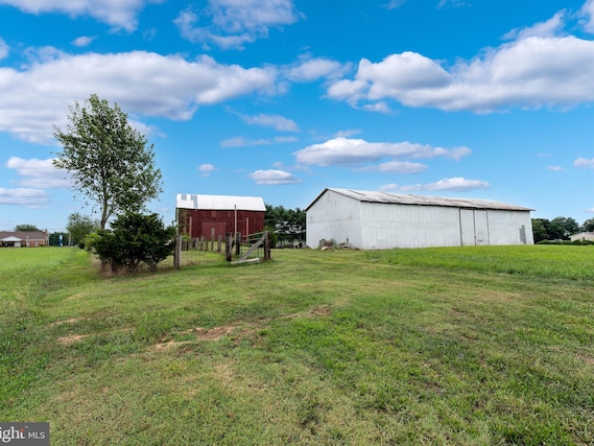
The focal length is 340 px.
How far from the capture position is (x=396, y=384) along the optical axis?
3193 mm

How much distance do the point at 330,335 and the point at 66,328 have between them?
4.12 meters

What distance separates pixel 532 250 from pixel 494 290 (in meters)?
13.5

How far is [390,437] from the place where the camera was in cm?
248

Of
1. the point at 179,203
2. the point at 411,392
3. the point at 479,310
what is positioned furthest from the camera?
the point at 179,203

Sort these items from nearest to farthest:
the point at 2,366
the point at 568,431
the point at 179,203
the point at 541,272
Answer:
1. the point at 568,431
2. the point at 2,366
3. the point at 541,272
4. the point at 179,203

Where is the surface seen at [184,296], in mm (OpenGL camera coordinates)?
(-2463, -1609, -7463)

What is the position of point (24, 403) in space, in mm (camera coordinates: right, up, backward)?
(-2436, -1621, -3110)

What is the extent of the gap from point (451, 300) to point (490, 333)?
2044 mm

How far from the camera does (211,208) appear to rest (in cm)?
3871

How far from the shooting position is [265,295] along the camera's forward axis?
24.3ft

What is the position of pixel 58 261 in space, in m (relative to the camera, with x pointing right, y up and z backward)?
(-14.31, -2.35, -20.84)

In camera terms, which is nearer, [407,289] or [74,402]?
[74,402]

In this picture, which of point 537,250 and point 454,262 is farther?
point 537,250

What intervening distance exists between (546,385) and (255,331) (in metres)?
3.49

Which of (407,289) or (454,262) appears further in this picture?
(454,262)

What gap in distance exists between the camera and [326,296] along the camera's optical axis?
7.03 m

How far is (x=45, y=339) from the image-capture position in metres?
4.85

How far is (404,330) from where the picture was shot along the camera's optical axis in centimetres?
469

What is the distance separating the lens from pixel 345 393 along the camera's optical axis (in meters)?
3.09

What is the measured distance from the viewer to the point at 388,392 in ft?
10.1

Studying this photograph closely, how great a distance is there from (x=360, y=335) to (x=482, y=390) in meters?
1.70

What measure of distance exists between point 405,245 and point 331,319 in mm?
23166
